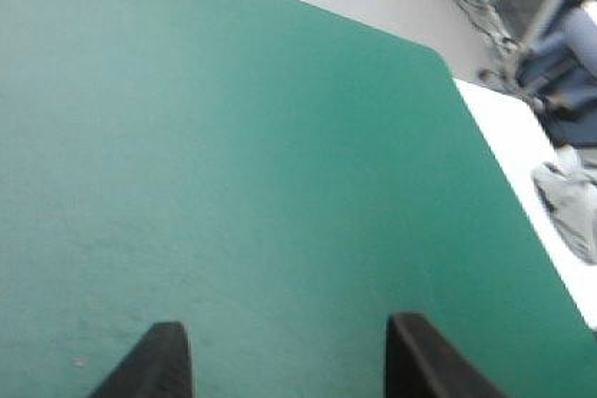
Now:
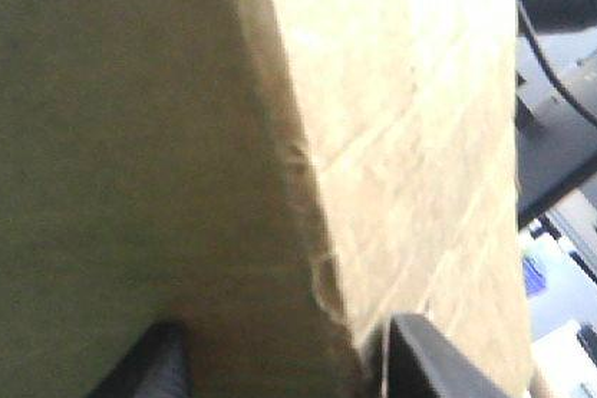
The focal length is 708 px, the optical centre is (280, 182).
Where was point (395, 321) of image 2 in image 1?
on the gripper
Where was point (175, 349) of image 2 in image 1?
on the gripper
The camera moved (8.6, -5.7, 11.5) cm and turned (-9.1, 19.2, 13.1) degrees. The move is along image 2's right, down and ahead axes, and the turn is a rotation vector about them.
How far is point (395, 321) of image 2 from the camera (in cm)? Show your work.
In image 1: it moves with the camera, so can't triangulate
Depth by eye ≈ 11.3 cm
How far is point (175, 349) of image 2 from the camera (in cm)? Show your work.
In image 1: it moves with the camera, so can't triangulate
Depth by eye ≈ 10.5 cm
